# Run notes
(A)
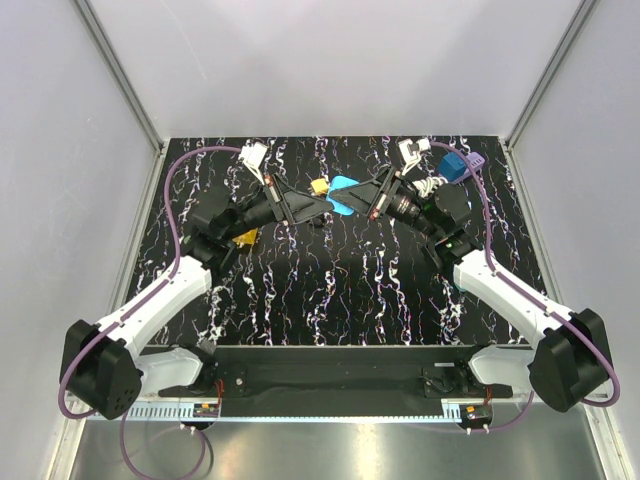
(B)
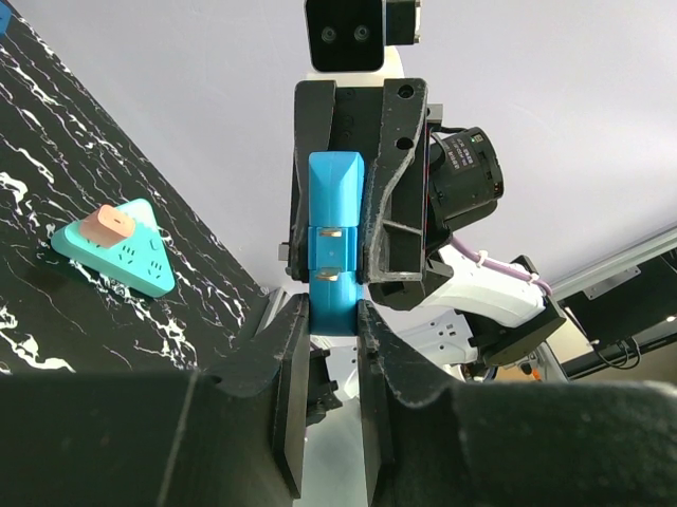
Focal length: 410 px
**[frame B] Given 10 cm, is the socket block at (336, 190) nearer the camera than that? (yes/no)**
no

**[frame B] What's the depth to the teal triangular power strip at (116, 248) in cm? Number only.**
50.6

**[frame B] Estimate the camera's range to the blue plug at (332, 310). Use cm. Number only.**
13.6

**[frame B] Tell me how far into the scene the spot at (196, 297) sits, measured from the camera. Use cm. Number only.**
63.9

